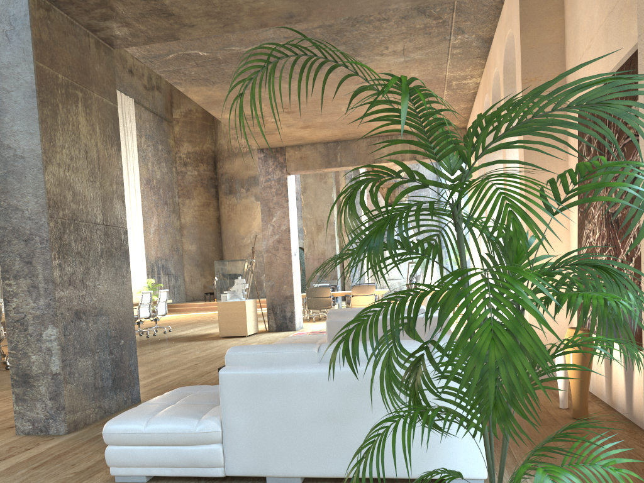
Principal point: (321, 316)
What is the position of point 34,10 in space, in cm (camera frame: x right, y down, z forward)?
(-209, -222, 402)

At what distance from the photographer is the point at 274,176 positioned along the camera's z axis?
37.9 ft

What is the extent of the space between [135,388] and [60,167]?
6.79 ft

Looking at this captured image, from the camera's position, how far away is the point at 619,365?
3901mm

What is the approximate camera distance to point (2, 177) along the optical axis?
13.5ft

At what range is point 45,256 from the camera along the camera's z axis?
4.10 m

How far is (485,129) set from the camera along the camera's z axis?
64.9 inches

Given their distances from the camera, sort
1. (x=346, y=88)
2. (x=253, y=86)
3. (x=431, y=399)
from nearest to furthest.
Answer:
(x=253, y=86)
(x=431, y=399)
(x=346, y=88)

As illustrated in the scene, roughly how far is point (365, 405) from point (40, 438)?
2705 millimetres

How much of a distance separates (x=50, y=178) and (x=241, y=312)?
6.91 meters

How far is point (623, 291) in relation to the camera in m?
1.48

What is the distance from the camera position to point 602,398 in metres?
4.33

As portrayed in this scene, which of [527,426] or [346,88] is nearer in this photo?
[527,426]

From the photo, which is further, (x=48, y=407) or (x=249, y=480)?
(x=48, y=407)

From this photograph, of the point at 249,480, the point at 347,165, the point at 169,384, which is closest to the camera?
the point at 249,480

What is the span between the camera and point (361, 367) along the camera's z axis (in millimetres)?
2778

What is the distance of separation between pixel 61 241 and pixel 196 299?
23.0 metres

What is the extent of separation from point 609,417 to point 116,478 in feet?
10.6

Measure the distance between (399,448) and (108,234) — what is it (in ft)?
11.0

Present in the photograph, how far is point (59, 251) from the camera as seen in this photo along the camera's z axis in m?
4.18

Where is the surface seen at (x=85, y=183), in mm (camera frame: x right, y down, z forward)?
(-1944, -1091, 4537)

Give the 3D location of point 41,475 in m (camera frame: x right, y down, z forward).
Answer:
(-1.66, 0.94, 3.27)

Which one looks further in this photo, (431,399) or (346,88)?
(346,88)
